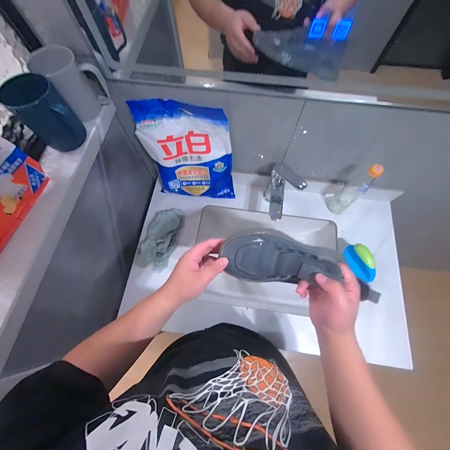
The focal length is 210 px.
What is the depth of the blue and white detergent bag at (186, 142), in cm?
60.1
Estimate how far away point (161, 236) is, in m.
0.645
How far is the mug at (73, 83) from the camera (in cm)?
43.0
